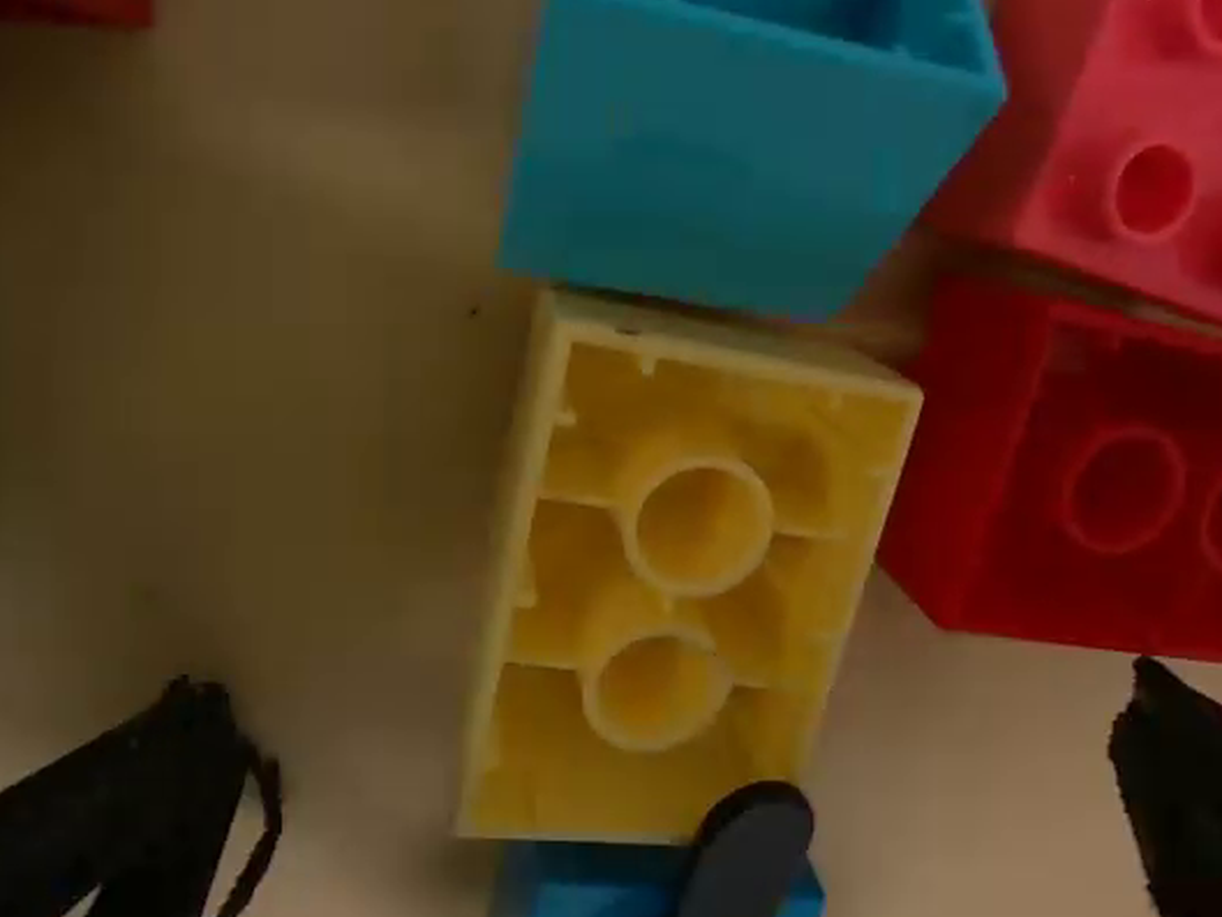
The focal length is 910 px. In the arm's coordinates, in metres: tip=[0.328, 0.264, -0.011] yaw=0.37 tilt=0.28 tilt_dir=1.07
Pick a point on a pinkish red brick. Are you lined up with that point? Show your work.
Pinkish red brick: pixel (1220, 121)
Where the gripper would land: (666, 733)
Gap right in the picture ≈ 0.049 m
Gap up in the picture ≈ 0.061 m
Picture right, in the arm's axes = (cos(yaw), sin(yaw)) = (cos(0.37), sin(0.37)) = (0.932, 0.362)
Picture up, in the arm's axes = (-sin(yaw), cos(yaw)) = (-0.362, 0.932)
Move = gap right × picture right + gap up × picture up = 0.049 × (0.932, 0.362) + 0.061 × (-0.362, 0.932) = (0.024, 0.075) m
New position = tip + move = (0.328, 0.264) + (0.024, 0.075) = (0.352, 0.339) m
Length of the move = √(0.024² + 0.075²) = 0.079 m
Lined up (within 0.02 m)? 0.079 ≥ 0.02, so no
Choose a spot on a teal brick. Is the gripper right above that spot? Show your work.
Teal brick: pixel (701, 192)
Where the gripper would land: (666, 733)
Gap right in the picture ≈ 0.000 m
Gap up in the picture ≈ 0.056 m
Picture right, in the arm's axes = (cos(yaw), sin(yaw)) = (cos(0.37), sin(0.37)) = (0.932, 0.362)
Picture up, in the arm's axes = (-sin(yaw), cos(yaw)) = (-0.362, 0.932)
Move = gap right × picture right + gap up × picture up = 0.000 × (0.932, 0.362) + 0.056 × (-0.362, 0.932) = (-0.020, 0.052) m
New position = tip + move = (0.328, 0.264) + (-0.020, 0.052) = (0.308, 0.316) m
Length of the move = √((-0.020)² + 0.052²) = 0.056 m
Lined up (within 0.02 m)? 0.056 ≥ 0.02, so no
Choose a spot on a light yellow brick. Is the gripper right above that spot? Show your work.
Light yellow brick: pixel (680, 562)
Where the gripper would land: (666, 733)
Gap right in the picture ≈ 0.000 m
Gap up in the picture ≈ 0.022 m
Picture right, in the arm's axes = (cos(yaw), sin(yaw)) = (cos(0.37), sin(0.37)) = (0.932, 0.362)
Picture up, in the arm's axes = (-sin(yaw), cos(yaw)) = (-0.362, 0.932)
Move = gap right × picture right + gap up × picture up = 0.000 × (0.932, 0.362) + 0.022 × (-0.362, 0.932) = (-0.008, 0.021) m
New position = tip + move = (0.328, 0.264) + (-0.008, 0.021) = (0.320, 0.285) m
Length of the move = √((-0.008)² + 0.021²) = 0.022 m
Lined up (within 0.02 m)? 0.022 ≥ 0.02, so no
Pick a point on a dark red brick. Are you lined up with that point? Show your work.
Dark red brick: pixel (1151, 490)
Where the gripper would land: (666, 733)
Gap right in the picture ≈ 0.049 m
Gap up in the picture ≈ 0.025 m
Picture right, in the arm's axes = (cos(yaw), sin(yaw)) = (cos(0.37), sin(0.37)) = (0.932, 0.362)
Picture up, in the arm's axes = (-sin(yaw), cos(yaw)) = (-0.362, 0.932)
Move = gap right × picture right + gap up × picture up = 0.049 × (0.932, 0.362) + 0.025 × (-0.362, 0.932) = (0.037, 0.041) m
New position = tip + move = (0.328, 0.264) + (0.037, 0.041) = (0.365, 0.305) m
Length of the move = √(0.037² + 0.041²) = 0.055 m
Lined up (within 0.02 m)? 0.055 ≥ 0.02, so no
